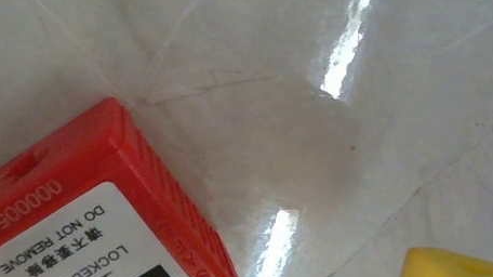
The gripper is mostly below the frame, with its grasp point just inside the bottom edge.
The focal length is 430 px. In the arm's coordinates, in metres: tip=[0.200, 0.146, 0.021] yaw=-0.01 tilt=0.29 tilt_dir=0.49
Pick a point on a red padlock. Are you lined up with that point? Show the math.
Red padlock: pixel (83, 254)
Where the gripper would land: (203, 271)
Gap right in the image ~ -0.024 m
Gap up in the image ~ 0.017 m
Image right, in the arm's axes = (cos(yaw), sin(yaw)) = (cos(-0.01), sin(-0.01)) = (1.000, -0.010)
Image up, in the arm's axes = (-sin(yaw), cos(yaw)) = (0.010, 1.000)
Move = gap right * image right + gap up * image up = -0.024 * (1.000, -0.010) + 0.017 * (0.010, 1.000) = (-0.024, 0.017) m
Goal = tip + move = (0.200, 0.146) + (-0.024, 0.017) = (0.176, 0.163) m
Length of the move = sqrt((-0.024)**2 + 0.017**2) = 0.029 m
Lined up (within 0.02 m)? 0.029 >= 0.02, so no
